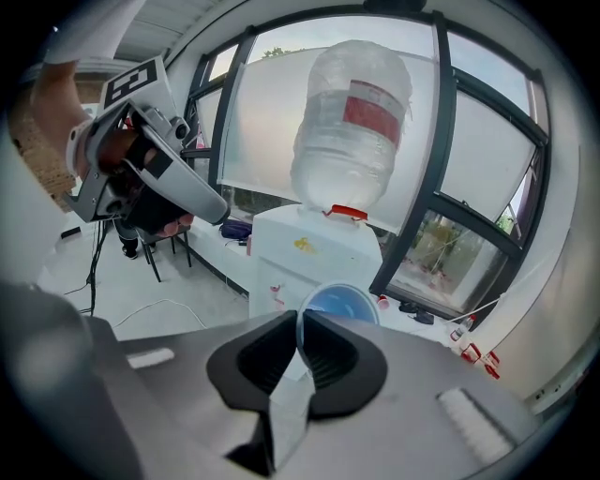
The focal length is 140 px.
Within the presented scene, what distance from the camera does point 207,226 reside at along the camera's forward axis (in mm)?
1174

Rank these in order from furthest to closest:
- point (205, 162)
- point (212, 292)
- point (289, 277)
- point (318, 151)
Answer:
point (205, 162), point (212, 292), point (289, 277), point (318, 151)

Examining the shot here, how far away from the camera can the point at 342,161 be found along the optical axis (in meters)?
0.25

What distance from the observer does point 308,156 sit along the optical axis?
0.27m

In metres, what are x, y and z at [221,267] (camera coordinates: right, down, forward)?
(-0.640, 0.232, 1.073)

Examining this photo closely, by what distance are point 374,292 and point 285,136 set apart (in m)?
1.23

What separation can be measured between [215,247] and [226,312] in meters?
0.50

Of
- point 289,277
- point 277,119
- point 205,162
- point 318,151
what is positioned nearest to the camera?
point 318,151

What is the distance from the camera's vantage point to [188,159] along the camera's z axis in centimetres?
147.6

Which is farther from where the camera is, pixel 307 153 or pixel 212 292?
pixel 212 292

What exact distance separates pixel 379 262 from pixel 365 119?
270 millimetres

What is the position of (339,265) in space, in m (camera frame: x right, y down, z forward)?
(0.079, 0.052, 0.270)

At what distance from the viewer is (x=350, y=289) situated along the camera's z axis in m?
0.12

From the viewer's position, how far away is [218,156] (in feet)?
3.75

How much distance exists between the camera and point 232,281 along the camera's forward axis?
1061 millimetres

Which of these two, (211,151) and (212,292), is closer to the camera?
(212,292)

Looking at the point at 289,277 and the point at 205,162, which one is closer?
the point at 289,277

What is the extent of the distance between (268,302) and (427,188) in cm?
90.0

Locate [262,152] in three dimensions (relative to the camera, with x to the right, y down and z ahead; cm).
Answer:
(-28.5, -67.9, 98.8)

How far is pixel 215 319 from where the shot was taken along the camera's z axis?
2.681ft

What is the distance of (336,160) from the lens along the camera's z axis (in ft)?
0.82

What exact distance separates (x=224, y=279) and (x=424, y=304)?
5.096ft

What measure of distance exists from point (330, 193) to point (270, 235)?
16.0cm
